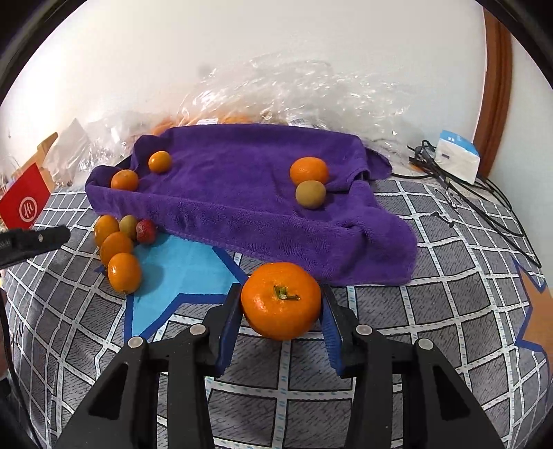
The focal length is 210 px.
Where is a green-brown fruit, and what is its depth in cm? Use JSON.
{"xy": [310, 193], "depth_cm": 18.6}
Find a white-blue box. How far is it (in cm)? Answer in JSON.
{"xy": [456, 159], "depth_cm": 25.9}
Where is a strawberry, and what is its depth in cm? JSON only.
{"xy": [145, 231], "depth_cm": 16.3}
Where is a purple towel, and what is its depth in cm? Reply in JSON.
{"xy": [242, 193], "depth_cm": 21.7}
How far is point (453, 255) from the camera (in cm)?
14.9
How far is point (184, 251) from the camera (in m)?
0.168
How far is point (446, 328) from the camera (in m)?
0.107
